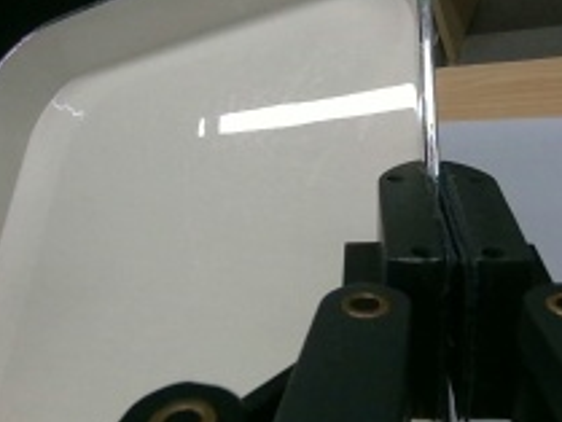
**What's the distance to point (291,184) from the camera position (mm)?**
130 mm

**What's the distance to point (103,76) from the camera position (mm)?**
188 mm

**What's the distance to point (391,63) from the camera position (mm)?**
126 mm

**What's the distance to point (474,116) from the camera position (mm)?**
382 mm

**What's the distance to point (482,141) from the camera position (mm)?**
339 mm

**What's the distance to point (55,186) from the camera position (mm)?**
186 mm

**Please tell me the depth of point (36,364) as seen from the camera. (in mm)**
164 mm

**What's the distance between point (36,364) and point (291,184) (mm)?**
85 mm

